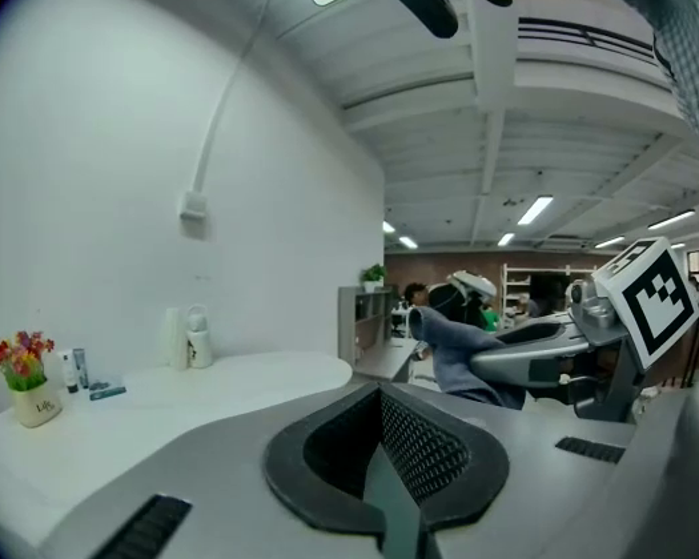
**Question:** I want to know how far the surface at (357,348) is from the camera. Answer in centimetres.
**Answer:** 153.3 centimetres

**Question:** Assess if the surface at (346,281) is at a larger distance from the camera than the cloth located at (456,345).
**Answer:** yes

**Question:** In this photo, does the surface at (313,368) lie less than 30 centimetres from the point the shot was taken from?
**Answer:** no

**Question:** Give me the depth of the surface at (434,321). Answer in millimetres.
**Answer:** 168 millimetres

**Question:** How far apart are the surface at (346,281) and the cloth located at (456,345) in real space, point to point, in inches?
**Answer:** 59.0 inches

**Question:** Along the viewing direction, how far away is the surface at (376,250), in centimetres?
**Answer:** 217.7 centimetres

